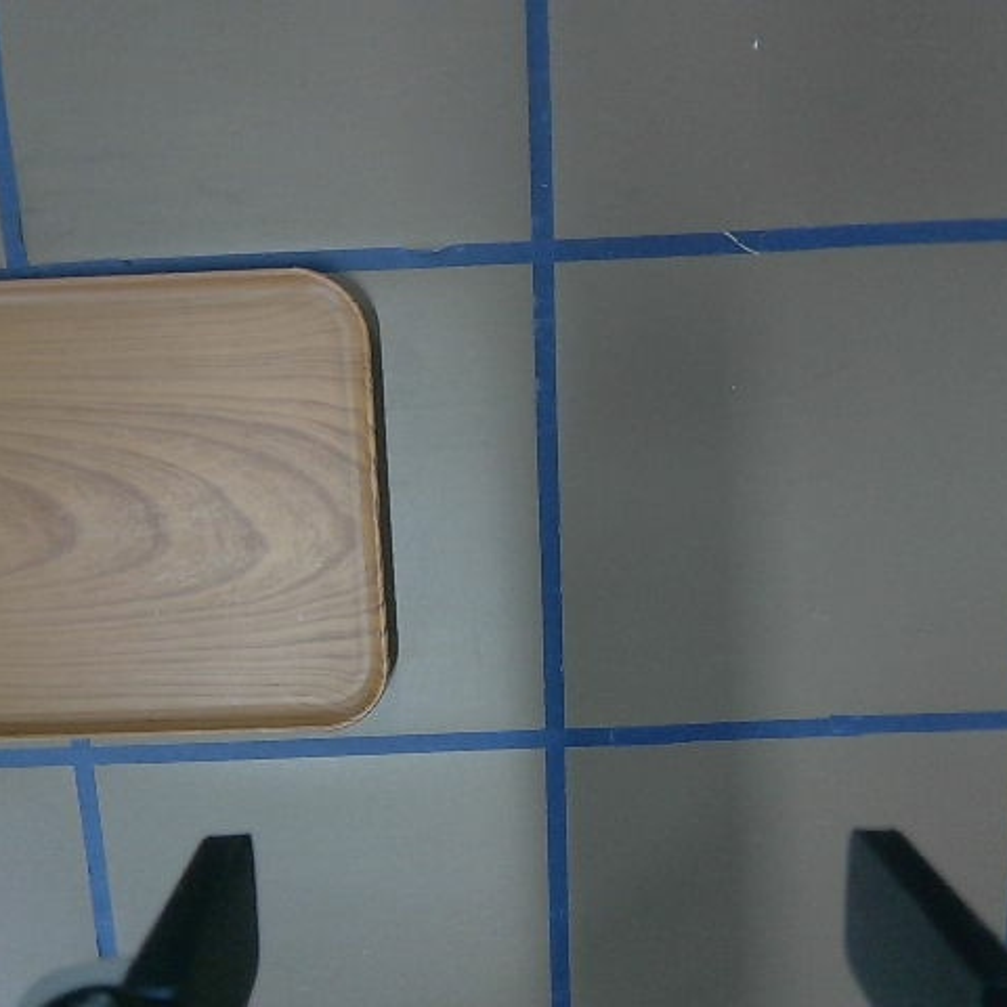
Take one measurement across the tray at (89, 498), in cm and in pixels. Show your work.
Real span ≈ 22.5 cm
Edge pixels: (78, 279), (92, 732)
Apparent span = √((92 − 78)² + (732 − 279)²) = 453 px
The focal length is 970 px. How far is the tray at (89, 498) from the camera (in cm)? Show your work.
Distance from the camera = focal length × real span ÷ apparent span = 970 × 22.5 ÷ 453 = 48.2 cm
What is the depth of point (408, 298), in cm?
45.2
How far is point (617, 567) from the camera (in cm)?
47.8
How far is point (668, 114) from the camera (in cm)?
43.4
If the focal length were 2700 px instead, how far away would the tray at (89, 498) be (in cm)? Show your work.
Distance from the camera = focal length × real span ÷ apparent span = 2700 × 22.5 ÷ 453 = 134.1 cm
